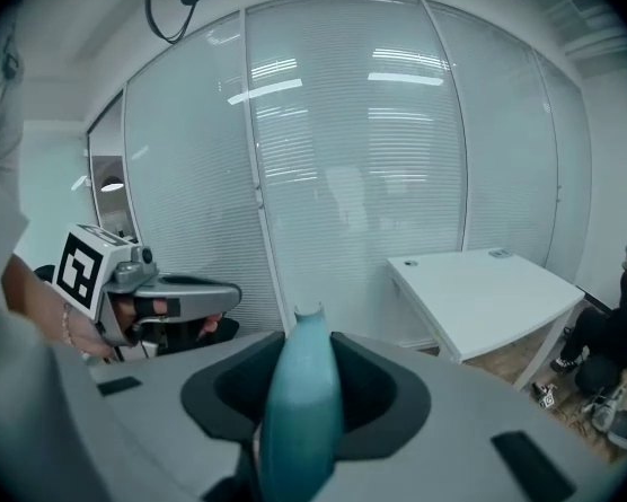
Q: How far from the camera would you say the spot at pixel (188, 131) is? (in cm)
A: 74.2 cm
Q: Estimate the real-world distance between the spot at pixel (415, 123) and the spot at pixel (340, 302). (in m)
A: 1.051 m
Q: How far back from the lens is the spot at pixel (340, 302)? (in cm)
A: 99.0 cm
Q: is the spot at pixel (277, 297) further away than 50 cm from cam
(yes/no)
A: yes
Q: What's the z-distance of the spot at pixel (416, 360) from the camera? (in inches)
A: 2.4 in
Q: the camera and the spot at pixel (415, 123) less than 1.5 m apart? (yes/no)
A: yes
